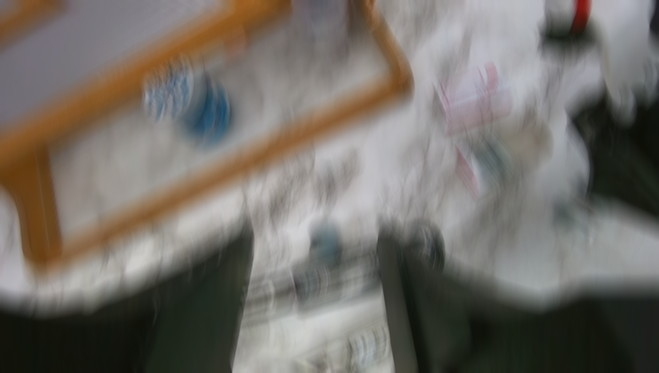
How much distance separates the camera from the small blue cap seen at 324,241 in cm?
About 34.1 centimeters
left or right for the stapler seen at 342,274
Right
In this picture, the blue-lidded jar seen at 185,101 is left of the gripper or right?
Left
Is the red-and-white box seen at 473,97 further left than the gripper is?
No
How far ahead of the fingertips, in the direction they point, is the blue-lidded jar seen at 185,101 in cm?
About 19.9 centimeters
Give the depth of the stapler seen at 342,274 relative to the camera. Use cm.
About 32.1 centimeters
